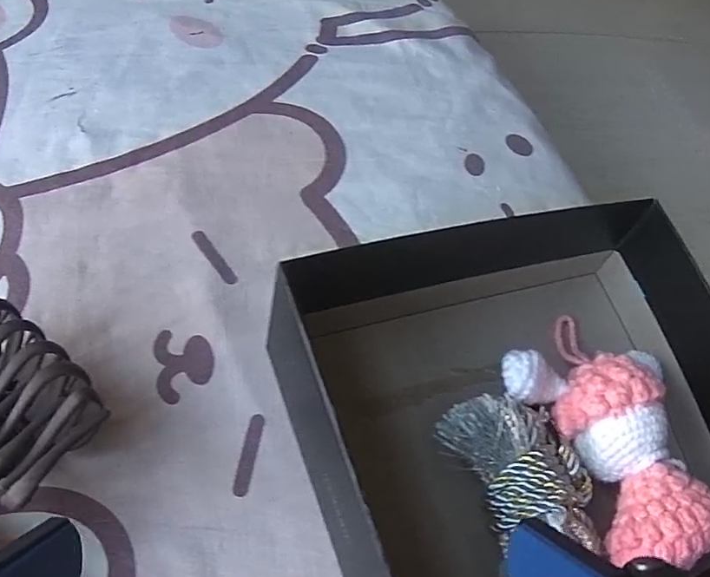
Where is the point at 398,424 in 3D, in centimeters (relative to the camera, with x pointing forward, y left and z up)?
(30.7, -2.2, -6.5)

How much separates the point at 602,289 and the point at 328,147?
0.193 meters

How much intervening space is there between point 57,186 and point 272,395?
17.7 cm

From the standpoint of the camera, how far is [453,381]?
0.326m

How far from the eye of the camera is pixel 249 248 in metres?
0.347

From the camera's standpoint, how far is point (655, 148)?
906mm

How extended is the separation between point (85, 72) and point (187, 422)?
0.870 ft

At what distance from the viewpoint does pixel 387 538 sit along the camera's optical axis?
276 millimetres

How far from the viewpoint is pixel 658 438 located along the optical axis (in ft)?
0.912

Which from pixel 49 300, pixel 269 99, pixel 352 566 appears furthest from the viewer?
pixel 269 99

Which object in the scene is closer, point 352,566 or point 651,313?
point 352,566

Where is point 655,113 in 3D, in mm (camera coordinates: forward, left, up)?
(969, -502, 301)

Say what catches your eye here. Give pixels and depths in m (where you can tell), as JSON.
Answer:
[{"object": "black box", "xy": [704, 305]}, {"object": "cartoon-print sheet", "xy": [124, 107], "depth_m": 0.388}]

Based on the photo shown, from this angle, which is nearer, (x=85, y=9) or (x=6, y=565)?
(x=6, y=565)

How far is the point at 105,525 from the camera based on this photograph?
251 mm

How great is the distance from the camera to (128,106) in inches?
15.35

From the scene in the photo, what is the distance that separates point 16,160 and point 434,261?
0.826ft

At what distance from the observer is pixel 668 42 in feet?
3.844
